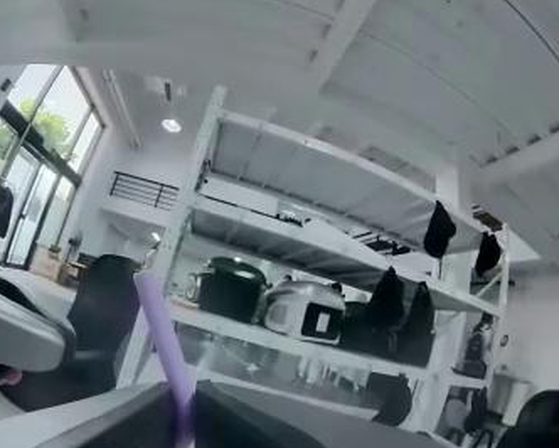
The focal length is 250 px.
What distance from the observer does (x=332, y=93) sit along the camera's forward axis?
6.534ft

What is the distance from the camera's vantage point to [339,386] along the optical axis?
3.595m

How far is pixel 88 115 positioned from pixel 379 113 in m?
6.156

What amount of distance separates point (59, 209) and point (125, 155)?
2.519 metres

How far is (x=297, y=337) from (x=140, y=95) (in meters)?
6.306

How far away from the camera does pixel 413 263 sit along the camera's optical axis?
4.916m

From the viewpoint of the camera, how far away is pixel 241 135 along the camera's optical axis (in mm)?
1165

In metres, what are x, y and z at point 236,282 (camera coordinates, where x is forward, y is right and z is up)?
(1.060, -0.176, -0.248)

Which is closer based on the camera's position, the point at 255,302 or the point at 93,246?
the point at 255,302

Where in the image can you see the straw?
[160,351]

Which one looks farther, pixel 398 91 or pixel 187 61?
pixel 398 91

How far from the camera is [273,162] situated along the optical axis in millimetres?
1362

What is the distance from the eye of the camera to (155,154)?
21.380ft

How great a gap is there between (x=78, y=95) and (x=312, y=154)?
5935 millimetres

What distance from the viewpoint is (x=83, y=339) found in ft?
3.276

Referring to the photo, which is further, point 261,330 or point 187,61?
point 187,61

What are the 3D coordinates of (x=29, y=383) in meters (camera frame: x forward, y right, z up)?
(0.588, -0.994, -0.668)

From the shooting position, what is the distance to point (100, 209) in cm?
575.7
